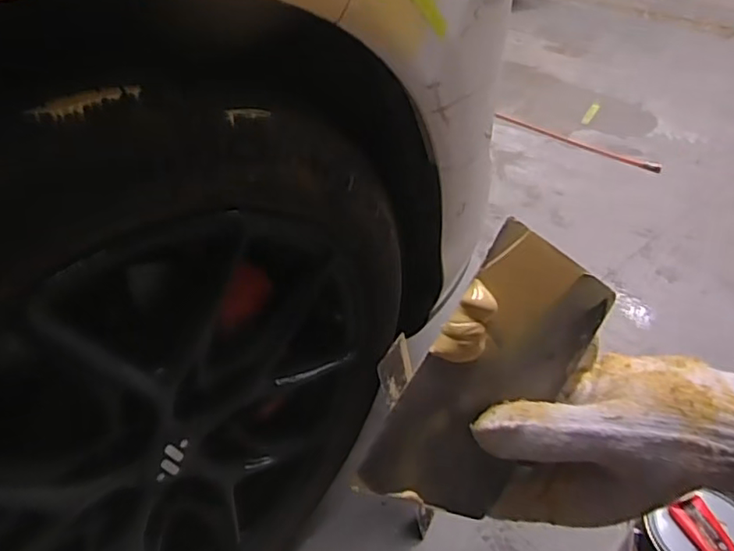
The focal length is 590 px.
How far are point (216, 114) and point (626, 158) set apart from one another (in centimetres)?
197.2

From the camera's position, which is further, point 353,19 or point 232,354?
point 232,354

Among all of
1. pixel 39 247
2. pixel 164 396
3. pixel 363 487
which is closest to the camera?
pixel 363 487

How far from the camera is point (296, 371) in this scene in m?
0.683

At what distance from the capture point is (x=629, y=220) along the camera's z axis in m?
1.755

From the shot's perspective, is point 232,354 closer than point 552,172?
Yes

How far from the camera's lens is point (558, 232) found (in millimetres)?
1660

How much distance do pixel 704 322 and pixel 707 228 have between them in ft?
1.500

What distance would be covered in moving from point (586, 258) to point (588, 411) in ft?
4.612

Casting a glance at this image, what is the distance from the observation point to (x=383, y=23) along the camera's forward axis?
0.489 meters

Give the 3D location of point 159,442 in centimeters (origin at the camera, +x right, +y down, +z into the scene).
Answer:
(-20.1, 16.1, 56.8)

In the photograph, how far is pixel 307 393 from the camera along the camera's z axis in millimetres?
717

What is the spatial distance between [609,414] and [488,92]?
2463 mm

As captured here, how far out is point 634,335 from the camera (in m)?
1.390

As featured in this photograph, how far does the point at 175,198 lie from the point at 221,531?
524 millimetres

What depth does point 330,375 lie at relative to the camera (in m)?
0.725

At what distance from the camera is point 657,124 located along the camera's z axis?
7.861 ft

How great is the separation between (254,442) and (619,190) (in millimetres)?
1626

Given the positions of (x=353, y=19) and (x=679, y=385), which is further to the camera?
(x=353, y=19)

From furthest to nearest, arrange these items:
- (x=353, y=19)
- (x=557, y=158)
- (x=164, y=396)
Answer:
(x=557, y=158), (x=164, y=396), (x=353, y=19)

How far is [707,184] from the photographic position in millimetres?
1987

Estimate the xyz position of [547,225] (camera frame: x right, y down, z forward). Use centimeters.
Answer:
(52.0, -14.3, 169.1)

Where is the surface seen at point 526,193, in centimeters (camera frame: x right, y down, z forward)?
(50.0, -25.7, 183.4)
